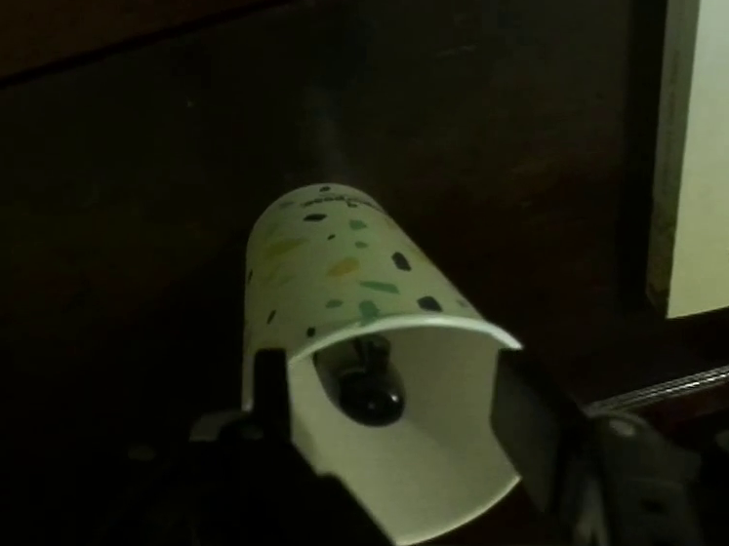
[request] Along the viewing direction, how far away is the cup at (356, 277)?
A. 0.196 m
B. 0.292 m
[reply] A
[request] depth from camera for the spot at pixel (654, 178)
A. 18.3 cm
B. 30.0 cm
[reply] B
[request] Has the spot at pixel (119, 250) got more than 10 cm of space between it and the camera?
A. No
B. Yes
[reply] B
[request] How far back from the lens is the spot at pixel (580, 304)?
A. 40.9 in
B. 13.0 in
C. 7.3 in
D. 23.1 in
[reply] B
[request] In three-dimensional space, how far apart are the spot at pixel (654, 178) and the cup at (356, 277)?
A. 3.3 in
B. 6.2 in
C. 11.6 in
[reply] B
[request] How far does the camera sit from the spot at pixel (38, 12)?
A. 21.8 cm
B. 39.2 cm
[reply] A
